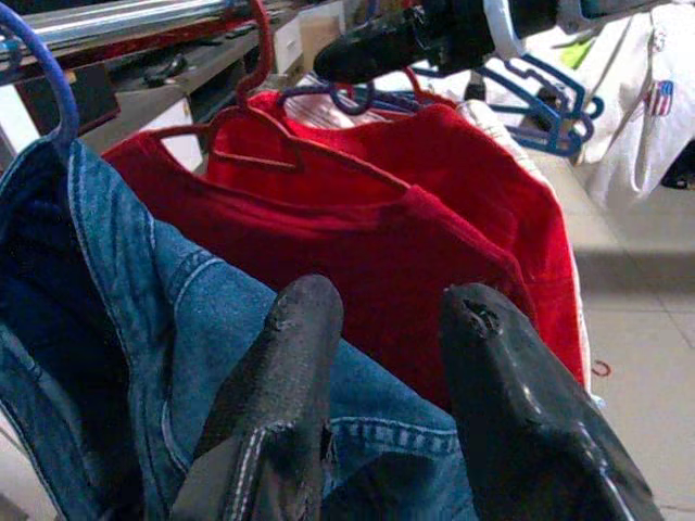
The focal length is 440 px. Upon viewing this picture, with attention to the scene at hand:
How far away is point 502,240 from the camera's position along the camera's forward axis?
0.36 metres

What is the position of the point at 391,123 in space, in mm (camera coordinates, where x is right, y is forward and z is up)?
(34, 374, 116)

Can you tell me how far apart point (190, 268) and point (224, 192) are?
0.420 feet

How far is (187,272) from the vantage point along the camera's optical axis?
0.18m

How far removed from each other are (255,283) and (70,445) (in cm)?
16.3

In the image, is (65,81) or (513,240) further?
(513,240)

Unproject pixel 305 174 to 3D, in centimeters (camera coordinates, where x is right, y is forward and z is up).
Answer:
(-3.4, 32.7, 6.4)

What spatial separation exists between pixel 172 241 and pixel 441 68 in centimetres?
21.1

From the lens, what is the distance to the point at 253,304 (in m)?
0.19

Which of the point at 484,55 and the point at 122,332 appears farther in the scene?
the point at 484,55

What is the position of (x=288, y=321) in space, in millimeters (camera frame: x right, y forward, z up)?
(-11, 75, -11)

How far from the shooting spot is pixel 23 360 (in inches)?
8.76

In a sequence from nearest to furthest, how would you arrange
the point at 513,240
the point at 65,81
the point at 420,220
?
the point at 65,81 < the point at 420,220 < the point at 513,240

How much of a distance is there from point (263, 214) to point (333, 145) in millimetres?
126

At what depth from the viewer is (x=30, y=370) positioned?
0.23 m

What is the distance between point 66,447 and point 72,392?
0.114ft

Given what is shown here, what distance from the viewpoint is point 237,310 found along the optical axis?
0.603 ft

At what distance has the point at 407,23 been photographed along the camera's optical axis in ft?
0.90

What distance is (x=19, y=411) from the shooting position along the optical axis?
233 mm

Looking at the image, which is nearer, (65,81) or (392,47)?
(65,81)

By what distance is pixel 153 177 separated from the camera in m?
0.31

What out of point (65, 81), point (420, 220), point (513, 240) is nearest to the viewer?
point (65, 81)

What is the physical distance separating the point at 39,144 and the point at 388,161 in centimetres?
26.0
